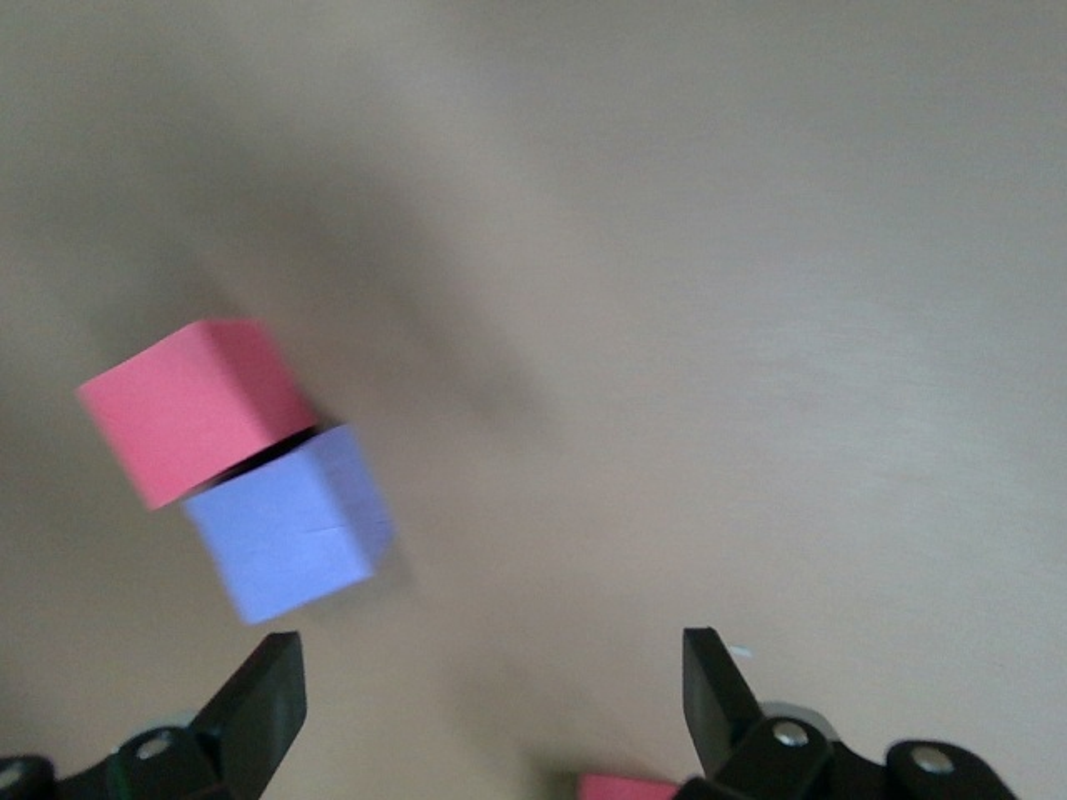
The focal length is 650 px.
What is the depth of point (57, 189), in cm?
32.3
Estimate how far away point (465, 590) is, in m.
0.340
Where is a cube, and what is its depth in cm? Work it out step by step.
Pixel: (202, 400)
Edge pixels: (115, 451), (281, 358)
Apparent size = √((281 - 115)² + (451 - 358)²) = 190 px
True size ≈ 8.3 cm
Depth = focal length × true size / apparent size = 650 × 8.3 / 190 = 28.4 cm
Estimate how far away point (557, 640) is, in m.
0.339
